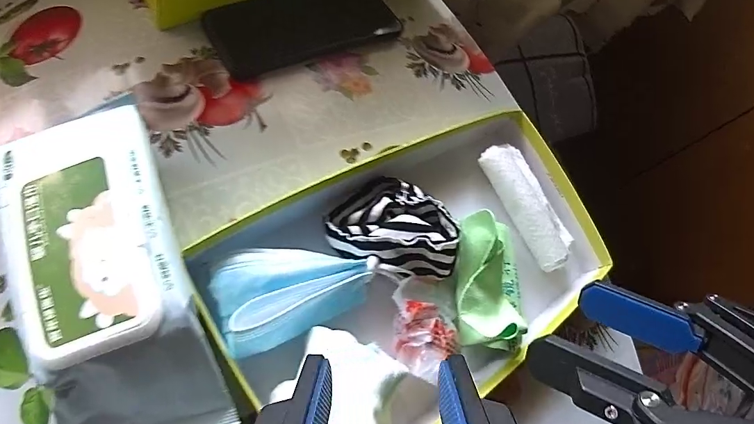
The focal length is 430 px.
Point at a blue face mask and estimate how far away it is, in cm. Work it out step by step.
Position in the image: (269, 296)
Edge pixels: (284, 249), (309, 328)
Apparent size = sqrt((309 - 284)^2 + (328 - 249)^2) = 83 px
Actual size ≈ 4.5 cm
Distance from the camera = focal length * actual size / apparent size = 430 * 4.5 / 83 = 23.3 cm
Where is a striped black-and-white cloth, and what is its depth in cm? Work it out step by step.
Position in the image: (389, 221)
Edge pixels: (337, 206), (457, 247)
Apparent size = sqrt((457 - 337)^2 + (247 - 206)^2) = 127 px
Actual size ≈ 7.9 cm
Distance from the camera = focal length * actual size / apparent size = 430 * 7.9 / 127 = 26.7 cm
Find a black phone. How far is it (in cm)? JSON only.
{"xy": [269, 33], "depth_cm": 28.7}
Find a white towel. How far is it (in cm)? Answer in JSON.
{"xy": [505, 167], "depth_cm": 30.2}
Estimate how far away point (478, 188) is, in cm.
32.0
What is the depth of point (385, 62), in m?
0.331
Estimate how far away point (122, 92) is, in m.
0.240
